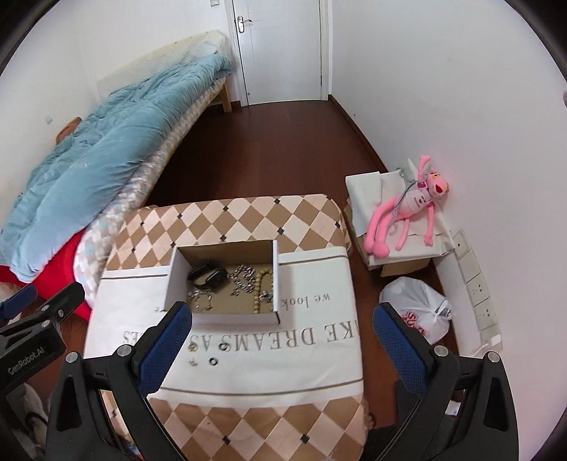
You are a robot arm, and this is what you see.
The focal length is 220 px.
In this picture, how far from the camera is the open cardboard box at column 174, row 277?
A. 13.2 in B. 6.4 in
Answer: A.
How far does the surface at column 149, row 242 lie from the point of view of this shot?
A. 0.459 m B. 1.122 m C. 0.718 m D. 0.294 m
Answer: A.
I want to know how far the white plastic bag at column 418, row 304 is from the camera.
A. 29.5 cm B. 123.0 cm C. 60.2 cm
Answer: C.
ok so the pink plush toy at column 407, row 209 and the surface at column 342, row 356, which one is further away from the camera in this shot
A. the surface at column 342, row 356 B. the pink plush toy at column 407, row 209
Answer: B.
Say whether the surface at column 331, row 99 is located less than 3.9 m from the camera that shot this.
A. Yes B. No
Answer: A.
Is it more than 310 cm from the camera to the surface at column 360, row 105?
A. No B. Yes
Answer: A.
